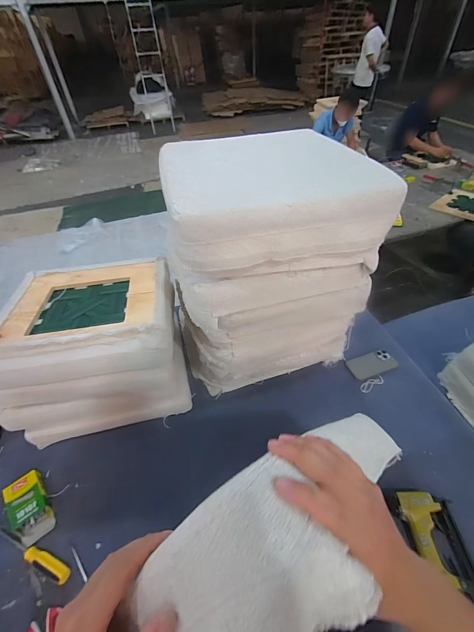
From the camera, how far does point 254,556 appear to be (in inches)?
7.93

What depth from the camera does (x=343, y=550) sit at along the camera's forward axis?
0.727ft

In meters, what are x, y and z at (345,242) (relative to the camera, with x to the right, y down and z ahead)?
(0.220, -0.149, 0.594)

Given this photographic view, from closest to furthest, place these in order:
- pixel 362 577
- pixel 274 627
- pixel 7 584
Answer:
1. pixel 274 627
2. pixel 362 577
3. pixel 7 584

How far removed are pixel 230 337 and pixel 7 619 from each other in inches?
29.84

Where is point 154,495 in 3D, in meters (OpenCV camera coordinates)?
(-0.220, 0.478, 0.777)

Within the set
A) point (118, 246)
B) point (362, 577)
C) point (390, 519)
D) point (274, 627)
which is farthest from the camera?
point (118, 246)

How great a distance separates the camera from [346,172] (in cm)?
62.5

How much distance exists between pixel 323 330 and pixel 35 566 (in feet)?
2.940

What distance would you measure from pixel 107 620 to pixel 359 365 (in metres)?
0.926

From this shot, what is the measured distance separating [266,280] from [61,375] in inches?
20.95

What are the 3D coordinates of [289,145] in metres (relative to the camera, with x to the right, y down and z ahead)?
(0.138, -0.446, 0.766)

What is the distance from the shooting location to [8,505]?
734 mm

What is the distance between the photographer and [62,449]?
0.858 meters

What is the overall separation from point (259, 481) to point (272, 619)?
0.079 metres

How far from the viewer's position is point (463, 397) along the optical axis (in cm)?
92.3

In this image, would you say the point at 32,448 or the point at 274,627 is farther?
the point at 32,448

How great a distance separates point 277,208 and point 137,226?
6.560 feet

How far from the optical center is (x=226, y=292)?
61.1 cm

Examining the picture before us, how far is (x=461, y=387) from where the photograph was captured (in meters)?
0.927

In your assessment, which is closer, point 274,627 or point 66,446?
point 274,627

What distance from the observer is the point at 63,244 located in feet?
6.840

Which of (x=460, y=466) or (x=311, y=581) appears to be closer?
(x=311, y=581)
